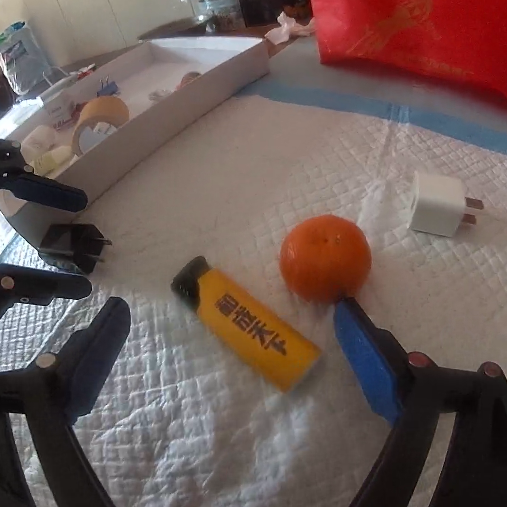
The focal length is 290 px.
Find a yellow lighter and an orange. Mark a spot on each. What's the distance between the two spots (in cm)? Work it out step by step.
Yellow lighter: at (247, 329), depth ≈ 11.6 cm
Orange: at (325, 258), depth ≈ 11.2 cm
Gap in the image plane ≈ 4.3 cm
Depth gap = 11.6 - 11.2 = 0.4 cm
Distance = sqrt(gap in the image plane^2 + depth gap^2) = sqrt(4.3^2 + 0.4^2) = 4.3 cm
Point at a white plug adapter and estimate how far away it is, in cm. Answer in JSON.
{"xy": [435, 206], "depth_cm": 11.9}
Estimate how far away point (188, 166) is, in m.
0.22
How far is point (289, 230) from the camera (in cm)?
15.9
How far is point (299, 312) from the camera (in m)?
0.13
